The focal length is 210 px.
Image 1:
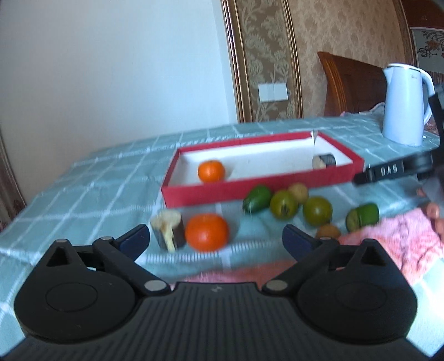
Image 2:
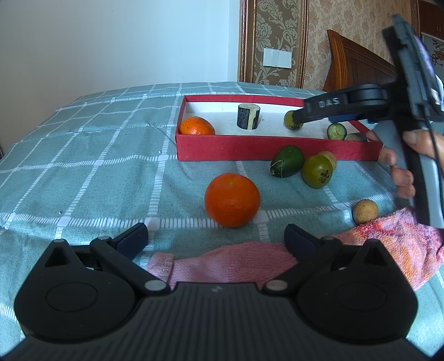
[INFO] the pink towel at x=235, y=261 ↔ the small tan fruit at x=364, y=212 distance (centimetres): 12.7
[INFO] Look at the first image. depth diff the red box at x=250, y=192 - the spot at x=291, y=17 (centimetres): -57.7
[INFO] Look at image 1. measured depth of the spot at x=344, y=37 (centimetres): 103.4
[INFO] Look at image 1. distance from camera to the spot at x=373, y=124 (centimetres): 60.6
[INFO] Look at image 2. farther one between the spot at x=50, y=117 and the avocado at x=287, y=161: spot at x=50, y=117
